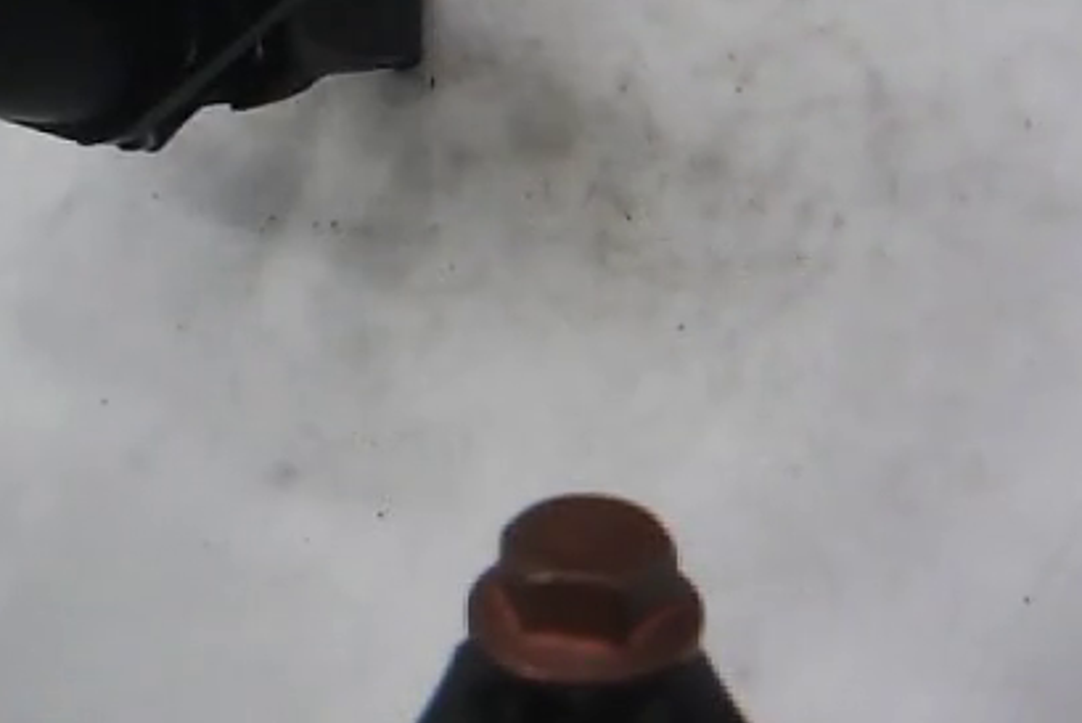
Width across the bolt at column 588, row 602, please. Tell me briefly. Around 1.8 centimeters, I'd say.
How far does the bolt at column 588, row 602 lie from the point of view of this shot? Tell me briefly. About 10.3 centimeters.
